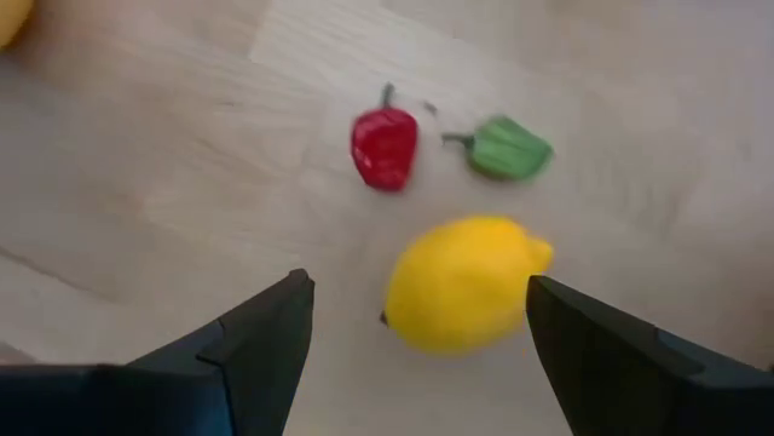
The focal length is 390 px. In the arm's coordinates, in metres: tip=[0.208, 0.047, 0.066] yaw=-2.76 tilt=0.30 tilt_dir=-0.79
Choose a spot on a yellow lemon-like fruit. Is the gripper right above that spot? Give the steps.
Yellow lemon-like fruit: pixel (463, 282)
Going straight down, the gripper lands at: (430, 262)
Offset right in the image ≈ 0.013 m
Offset up in the image ≈ -0.007 m
Image right, in the arm's axes = (cos(yaw), sin(yaw)) = (cos(-2.76), sin(-2.76)) = (-0.928, -0.372)
Image up, in the arm's axes = (-sin(yaw), cos(yaw)) = (0.372, -0.928)
Move = offset right × image right + offset up × image up = 0.013 × (-0.928, -0.372) + (-0.007) × (0.372, -0.928) = (-0.015, 0.002) m
New position = tip + move = (0.208, 0.047) + (-0.015, 0.002) = (0.193, 0.049) m
Length of the move = √((-0.015)² + 0.002²) = 0.015 m
Lined up (within 0.02 m)? 0.015 < 0.02, so yes
